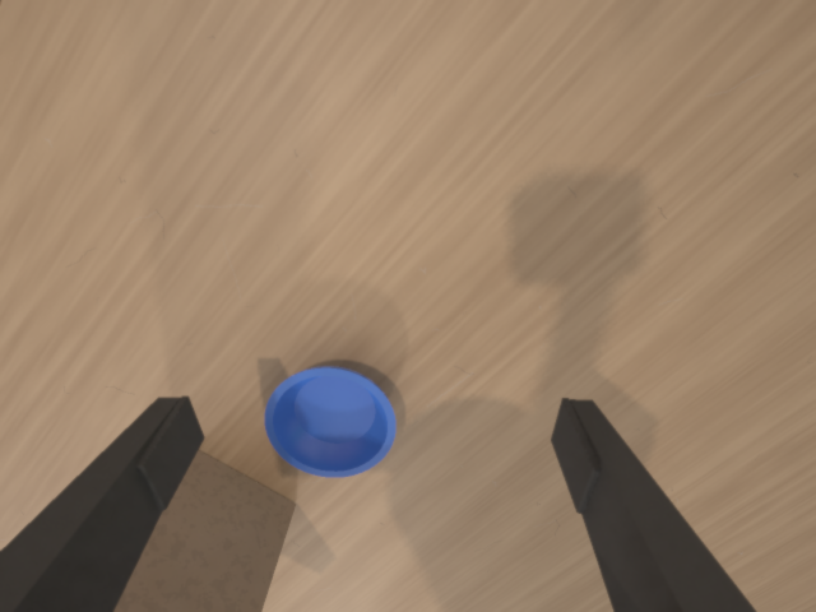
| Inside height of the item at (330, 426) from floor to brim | 1.0 centimeters |
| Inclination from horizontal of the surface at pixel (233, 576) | 90 deg |
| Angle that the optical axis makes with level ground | 70 deg |
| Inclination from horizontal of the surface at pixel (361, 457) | 64 deg |
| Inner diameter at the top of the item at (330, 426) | 4.6 centimeters |
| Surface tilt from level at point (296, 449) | 64 deg |
